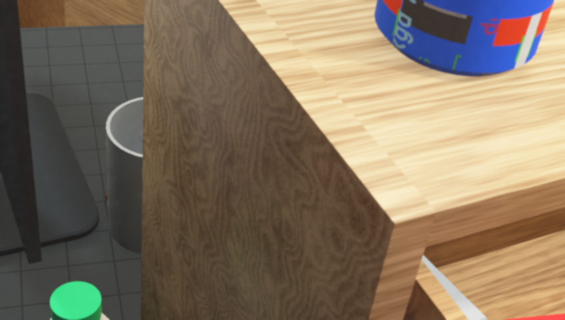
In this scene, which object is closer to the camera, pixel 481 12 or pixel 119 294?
pixel 481 12

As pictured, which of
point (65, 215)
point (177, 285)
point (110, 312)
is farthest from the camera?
point (65, 215)

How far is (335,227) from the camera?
1.053 ft

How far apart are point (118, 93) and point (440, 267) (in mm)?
516

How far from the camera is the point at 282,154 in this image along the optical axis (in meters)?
0.353

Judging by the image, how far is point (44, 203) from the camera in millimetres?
761

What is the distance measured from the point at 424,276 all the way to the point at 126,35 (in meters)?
0.750

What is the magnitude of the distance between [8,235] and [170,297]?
0.226 metres

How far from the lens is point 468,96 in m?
0.346

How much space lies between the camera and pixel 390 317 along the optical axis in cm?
31.7

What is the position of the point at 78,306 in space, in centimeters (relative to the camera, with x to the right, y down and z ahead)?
(-12.2, 8.8, 50.5)

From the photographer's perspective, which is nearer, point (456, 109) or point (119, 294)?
point (456, 109)

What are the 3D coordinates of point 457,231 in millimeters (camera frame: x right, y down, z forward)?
(62, 25, 301)

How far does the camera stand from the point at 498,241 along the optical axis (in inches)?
20.23

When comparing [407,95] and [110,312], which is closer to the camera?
[407,95]

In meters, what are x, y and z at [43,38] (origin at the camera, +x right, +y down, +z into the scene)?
(-0.279, -0.142, 0.987)

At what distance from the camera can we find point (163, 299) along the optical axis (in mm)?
584

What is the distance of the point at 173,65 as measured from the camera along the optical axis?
1.514ft

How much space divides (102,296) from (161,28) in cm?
30.7

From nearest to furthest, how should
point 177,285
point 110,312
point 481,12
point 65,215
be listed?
1. point 481,12
2. point 177,285
3. point 110,312
4. point 65,215

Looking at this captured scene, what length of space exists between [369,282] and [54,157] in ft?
1.858

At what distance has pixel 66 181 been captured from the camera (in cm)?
78.7

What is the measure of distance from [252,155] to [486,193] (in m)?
0.121
